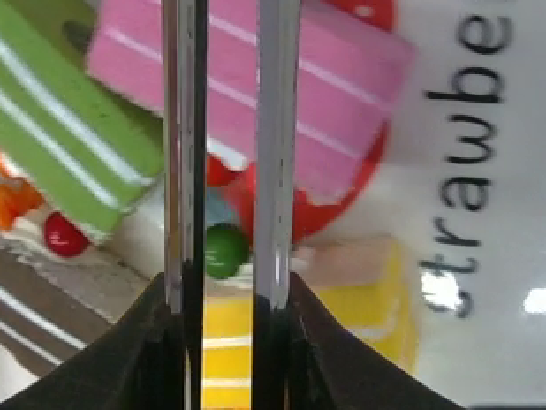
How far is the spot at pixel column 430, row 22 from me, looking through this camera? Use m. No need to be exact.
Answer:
Roughly 0.16m from the viewpoint.
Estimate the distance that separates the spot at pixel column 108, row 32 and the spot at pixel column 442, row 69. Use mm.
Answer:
I get 76mm.
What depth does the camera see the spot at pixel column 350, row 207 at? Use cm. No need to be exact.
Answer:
Estimated at 18cm.
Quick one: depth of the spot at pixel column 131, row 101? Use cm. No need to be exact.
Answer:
That's 16cm.
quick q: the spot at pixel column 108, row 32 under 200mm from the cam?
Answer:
yes
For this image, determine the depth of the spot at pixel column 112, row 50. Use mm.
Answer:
The camera is 151mm from the spot at pixel column 112, row 50.
